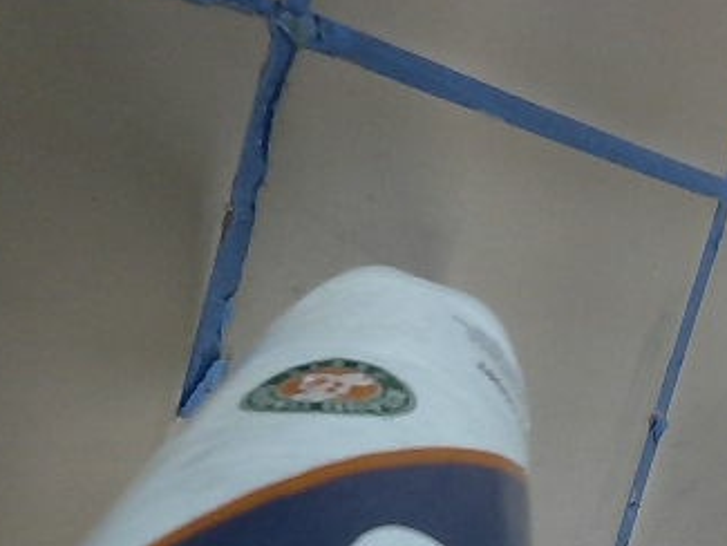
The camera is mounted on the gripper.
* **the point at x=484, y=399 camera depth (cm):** 21.5
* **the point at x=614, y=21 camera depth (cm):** 38.2
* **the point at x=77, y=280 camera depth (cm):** 28.0
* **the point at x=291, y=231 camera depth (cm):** 31.7
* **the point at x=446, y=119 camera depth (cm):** 34.4
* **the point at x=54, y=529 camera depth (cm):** 29.3
